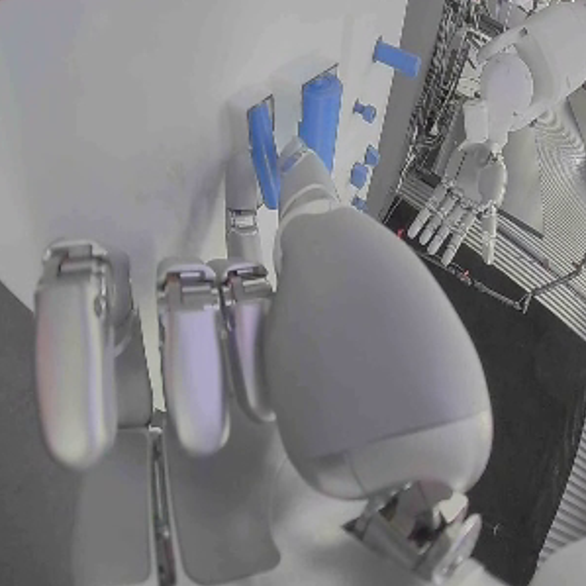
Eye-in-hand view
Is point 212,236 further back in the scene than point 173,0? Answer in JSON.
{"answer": true}
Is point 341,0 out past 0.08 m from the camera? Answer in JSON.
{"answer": true}
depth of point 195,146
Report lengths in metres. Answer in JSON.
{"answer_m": 0.108}
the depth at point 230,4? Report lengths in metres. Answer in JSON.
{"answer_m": 0.081}
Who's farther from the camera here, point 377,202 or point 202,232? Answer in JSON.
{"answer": "point 377,202"}
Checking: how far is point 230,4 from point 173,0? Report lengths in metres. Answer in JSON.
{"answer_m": 0.028}
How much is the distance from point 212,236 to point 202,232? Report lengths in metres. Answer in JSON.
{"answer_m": 0.009}
